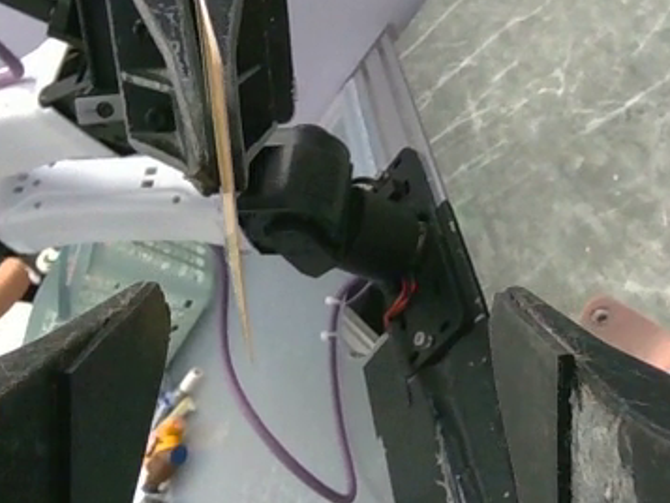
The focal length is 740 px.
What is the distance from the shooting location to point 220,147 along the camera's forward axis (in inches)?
7.69

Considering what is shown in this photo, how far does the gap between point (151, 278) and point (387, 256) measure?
1.479 feet

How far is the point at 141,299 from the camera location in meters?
0.135

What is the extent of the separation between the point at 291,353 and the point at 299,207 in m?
0.258

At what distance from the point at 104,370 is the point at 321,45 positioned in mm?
686

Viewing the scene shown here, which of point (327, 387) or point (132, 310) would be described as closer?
point (132, 310)

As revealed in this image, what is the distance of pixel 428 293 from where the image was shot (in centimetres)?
52.3

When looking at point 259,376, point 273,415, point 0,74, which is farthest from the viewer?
point 259,376

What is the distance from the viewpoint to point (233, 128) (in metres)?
0.201

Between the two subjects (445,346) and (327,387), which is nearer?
(445,346)

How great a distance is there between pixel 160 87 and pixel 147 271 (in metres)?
0.684

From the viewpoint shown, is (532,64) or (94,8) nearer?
(94,8)

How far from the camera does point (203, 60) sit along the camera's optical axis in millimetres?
209

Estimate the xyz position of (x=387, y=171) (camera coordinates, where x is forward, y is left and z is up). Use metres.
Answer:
(0.630, -0.045, 0.069)

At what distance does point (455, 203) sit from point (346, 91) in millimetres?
292

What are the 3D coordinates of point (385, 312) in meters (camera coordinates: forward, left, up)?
(0.563, -0.038, -0.046)

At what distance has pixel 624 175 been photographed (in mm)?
412

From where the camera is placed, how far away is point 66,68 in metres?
0.394

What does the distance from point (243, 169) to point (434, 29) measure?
0.521 meters

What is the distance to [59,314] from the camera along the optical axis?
2.928ft

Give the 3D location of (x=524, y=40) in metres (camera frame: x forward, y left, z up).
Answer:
(0.540, -0.142, 0.158)

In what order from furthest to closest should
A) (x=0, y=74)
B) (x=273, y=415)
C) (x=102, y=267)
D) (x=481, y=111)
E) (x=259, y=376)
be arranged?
1. (x=102, y=267)
2. (x=259, y=376)
3. (x=273, y=415)
4. (x=481, y=111)
5. (x=0, y=74)

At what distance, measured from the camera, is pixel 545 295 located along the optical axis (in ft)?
1.438
